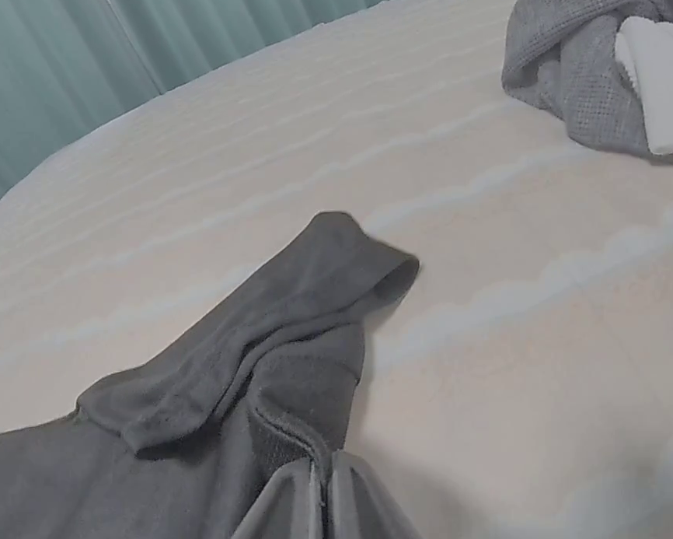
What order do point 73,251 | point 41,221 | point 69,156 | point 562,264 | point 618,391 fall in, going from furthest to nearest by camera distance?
point 69,156, point 41,221, point 73,251, point 562,264, point 618,391

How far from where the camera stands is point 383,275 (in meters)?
0.148

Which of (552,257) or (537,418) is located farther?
(552,257)

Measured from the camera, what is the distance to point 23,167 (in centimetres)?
149.1

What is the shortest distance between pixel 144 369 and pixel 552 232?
180 millimetres

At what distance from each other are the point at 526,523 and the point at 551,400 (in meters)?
0.036

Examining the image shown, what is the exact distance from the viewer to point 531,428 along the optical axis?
10.5 cm

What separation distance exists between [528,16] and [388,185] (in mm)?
158

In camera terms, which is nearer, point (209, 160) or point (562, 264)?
point (562, 264)

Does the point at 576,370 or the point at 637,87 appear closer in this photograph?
the point at 576,370

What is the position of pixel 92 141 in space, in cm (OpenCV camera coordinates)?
(-63.0, -32.9, 90.4)

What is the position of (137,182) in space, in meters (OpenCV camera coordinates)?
(-0.223, -0.097, 0.415)

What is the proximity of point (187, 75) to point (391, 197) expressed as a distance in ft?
4.504

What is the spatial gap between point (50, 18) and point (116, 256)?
57.98 inches

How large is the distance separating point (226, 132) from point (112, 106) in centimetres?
126.2

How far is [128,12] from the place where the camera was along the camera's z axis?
44.08 inches

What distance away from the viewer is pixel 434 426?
0.117 meters

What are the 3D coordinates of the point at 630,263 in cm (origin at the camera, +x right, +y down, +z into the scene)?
(10.8, -0.1, 13.0)

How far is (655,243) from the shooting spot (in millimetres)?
131

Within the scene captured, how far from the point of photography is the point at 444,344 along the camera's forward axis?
137 mm

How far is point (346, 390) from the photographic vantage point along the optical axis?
0.414 ft

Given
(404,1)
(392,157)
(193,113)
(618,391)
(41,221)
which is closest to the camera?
(618,391)

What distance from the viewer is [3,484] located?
13.8cm
